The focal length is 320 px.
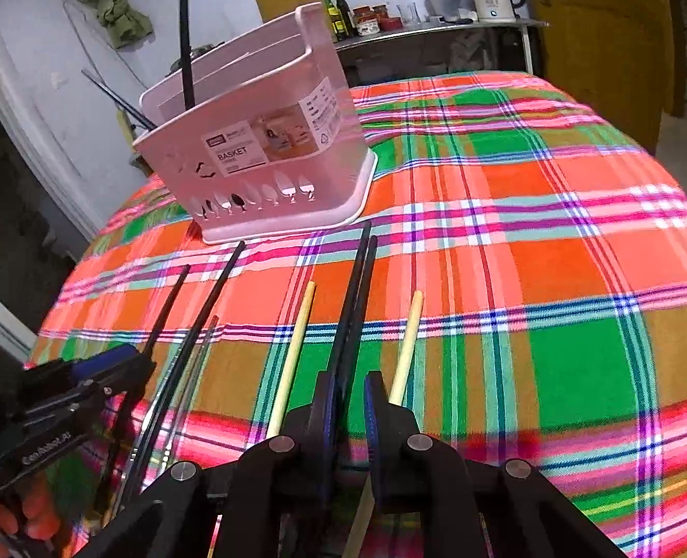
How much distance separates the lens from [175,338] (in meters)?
0.188

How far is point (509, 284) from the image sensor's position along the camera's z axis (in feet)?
0.435

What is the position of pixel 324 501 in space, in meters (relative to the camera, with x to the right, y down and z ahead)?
(-0.004, 0.050, 0.059)

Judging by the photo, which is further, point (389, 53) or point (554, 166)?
point (389, 53)

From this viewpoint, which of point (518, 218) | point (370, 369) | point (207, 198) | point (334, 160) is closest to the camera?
point (370, 369)

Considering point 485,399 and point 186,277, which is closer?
point 485,399

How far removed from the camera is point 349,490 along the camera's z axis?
10.0 cm

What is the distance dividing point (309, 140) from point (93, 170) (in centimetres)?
137.9

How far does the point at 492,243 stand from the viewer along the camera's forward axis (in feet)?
0.498

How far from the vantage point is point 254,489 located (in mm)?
57

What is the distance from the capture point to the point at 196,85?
0.182 meters

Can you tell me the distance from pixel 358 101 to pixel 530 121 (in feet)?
0.825

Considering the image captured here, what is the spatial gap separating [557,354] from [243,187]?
0.202m

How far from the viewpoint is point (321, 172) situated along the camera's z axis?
0.183 m

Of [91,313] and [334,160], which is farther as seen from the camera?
[91,313]

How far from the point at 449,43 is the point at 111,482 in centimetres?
163.7

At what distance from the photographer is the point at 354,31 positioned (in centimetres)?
114.0

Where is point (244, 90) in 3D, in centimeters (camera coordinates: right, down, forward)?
(-5.1, -9.9, 14.0)

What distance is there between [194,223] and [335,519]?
277 millimetres

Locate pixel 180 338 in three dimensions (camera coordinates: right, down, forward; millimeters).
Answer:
(-107, 37, 187)

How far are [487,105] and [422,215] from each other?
18.1cm

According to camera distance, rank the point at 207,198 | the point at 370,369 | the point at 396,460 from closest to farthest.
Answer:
the point at 396,460 < the point at 370,369 < the point at 207,198

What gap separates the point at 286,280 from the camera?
0.185m
